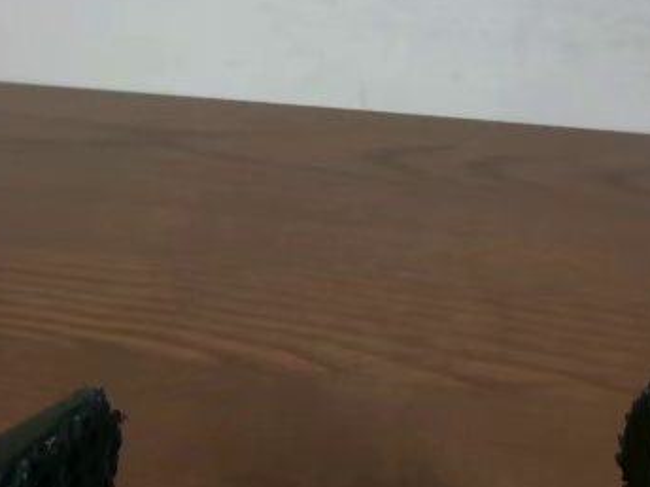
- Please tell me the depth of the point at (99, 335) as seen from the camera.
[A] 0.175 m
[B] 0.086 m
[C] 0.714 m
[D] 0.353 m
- D
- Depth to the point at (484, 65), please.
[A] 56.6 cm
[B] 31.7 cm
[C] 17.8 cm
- A
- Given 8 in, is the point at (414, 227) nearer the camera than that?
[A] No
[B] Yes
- A
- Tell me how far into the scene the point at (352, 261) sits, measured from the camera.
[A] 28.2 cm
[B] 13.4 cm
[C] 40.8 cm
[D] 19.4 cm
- C
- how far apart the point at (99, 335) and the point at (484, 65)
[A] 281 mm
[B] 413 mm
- B
